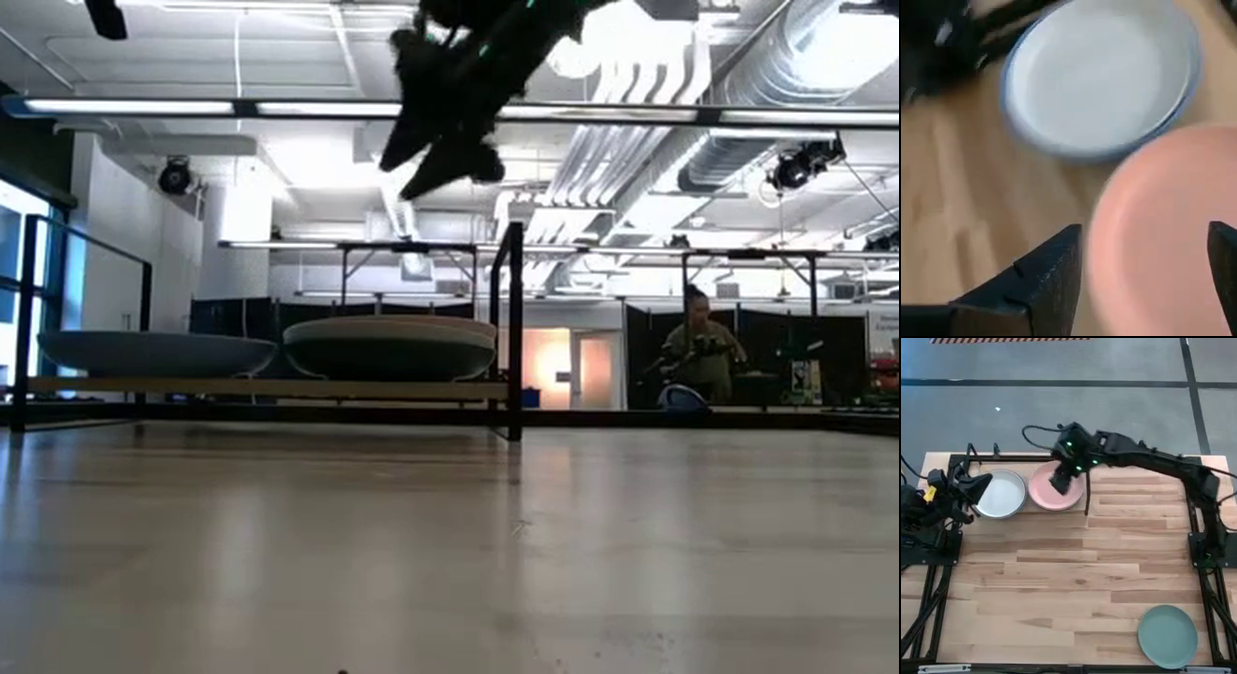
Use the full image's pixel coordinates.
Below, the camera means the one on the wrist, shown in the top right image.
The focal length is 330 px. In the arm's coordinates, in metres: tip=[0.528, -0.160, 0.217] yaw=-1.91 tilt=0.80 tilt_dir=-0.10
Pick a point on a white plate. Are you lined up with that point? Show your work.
White plate: at (1094, 76)
Going straight down, the gripper lands at: (1174, 283)
Error right in the picture ≈ -0.064 m
Error up in the picture ≈ 0.197 m
Picture right, in the arm's axes = (cos(yaw), sin(yaw)) = (cos(-1.91), sin(-1.91)) = (-0.333, -0.943)
Picture up, in the arm's axes = (-sin(yaw), cos(yaw)) = (0.943, -0.333)
Move = error right × picture right + error up × picture up = -0.064 × (-0.333, -0.943) + 0.197 × (0.943, -0.333) = (0.207, -0.005) m
Goal = tip + move = (0.528, -0.160) + (0.207, -0.005) = (0.735, -0.165) m
Distance to move = √(0.207² + (-0.005)²) = 0.207 m
Lined up (within 0.02 m)? 0.207 ≥ 0.02, so no
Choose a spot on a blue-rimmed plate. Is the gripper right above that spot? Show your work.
Blue-rimmed plate: at (1193, 80)
Going straight down, the gripper lands at: (1174, 283)
Error right in the picture ≈ 0.029 m
Error up in the picture ≈ 0.168 m
Picture right, in the arm's axes = (cos(yaw), sin(yaw)) = (cos(-1.91), sin(-1.91)) = (-0.333, -0.943)
Picture up, in the arm's axes = (-sin(yaw), cos(yaw)) = (0.943, -0.333)
Move = error right × picture right + error up × picture up = 0.029 × (-0.333, -0.943) + 0.168 × (0.943, -0.333) = (0.149, -0.083) m
Goal = tip + move = (0.528, -0.160) + (0.149, -0.083) = (0.677, -0.243) m
Distance to move = √(0.149² + (-0.083)²) = 0.171 m
Lined up (within 0.02 m)? 0.171 ≥ 0.02, so no
